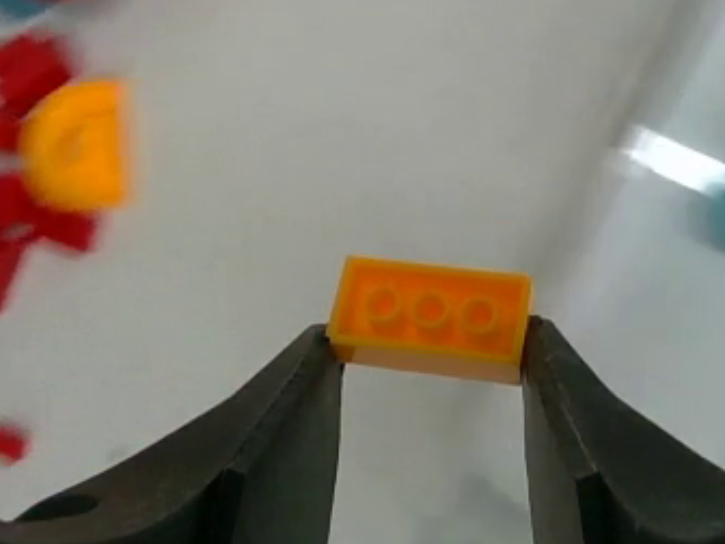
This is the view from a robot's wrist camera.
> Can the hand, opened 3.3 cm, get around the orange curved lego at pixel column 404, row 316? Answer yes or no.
Yes
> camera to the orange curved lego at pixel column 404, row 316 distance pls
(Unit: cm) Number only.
13.8
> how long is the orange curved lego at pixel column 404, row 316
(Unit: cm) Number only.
3.1
